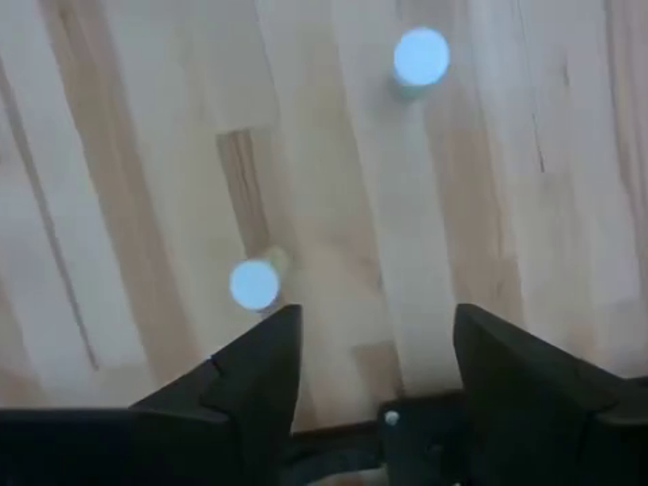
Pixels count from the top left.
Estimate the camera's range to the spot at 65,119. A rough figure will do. approx. 29 centimetres
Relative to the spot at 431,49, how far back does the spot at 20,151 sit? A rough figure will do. approx. 9 centimetres
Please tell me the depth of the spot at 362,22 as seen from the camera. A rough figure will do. approx. 26 centimetres
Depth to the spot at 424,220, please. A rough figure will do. approx. 28 centimetres
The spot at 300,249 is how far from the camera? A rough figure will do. approx. 29 centimetres
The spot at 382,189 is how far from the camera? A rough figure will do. approx. 28 centimetres
